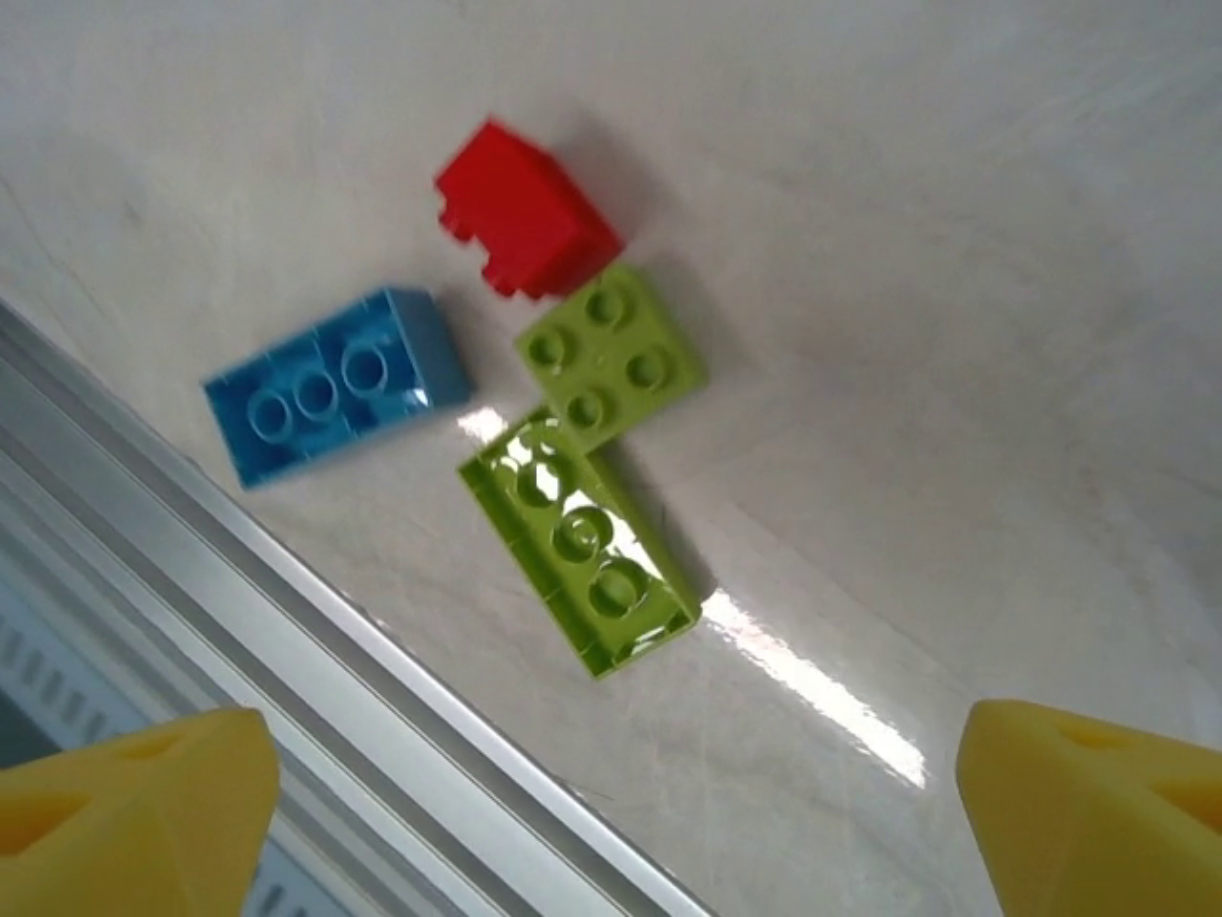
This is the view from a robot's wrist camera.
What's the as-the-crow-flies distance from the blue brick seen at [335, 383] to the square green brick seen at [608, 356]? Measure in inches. My estimate is 2.8 inches.
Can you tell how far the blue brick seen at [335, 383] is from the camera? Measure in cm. Somewhere near 18.5 centimetres.
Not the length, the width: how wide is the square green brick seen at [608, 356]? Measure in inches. Probably around 1.3 inches.
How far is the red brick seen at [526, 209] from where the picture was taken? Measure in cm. 15.5 centimetres, roughly.
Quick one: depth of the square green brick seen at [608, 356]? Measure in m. About 0.165 metres.
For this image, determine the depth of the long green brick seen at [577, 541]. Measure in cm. Maybe 18.6 centimetres.
